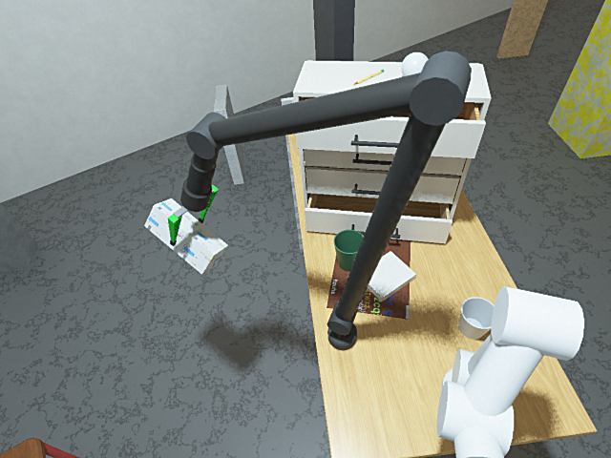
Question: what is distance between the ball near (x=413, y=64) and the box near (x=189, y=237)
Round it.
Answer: 67 centimetres

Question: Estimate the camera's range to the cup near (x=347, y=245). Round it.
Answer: 117 centimetres

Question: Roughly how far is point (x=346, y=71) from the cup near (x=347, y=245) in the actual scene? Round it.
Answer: 49 centimetres

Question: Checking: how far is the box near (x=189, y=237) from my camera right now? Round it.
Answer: 91 centimetres

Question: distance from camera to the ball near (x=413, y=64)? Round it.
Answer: 92 centimetres

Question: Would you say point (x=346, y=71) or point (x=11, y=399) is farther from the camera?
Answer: point (x=11, y=399)

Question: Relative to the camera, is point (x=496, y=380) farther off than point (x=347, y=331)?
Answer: no

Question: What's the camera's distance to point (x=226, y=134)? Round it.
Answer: 64 centimetres

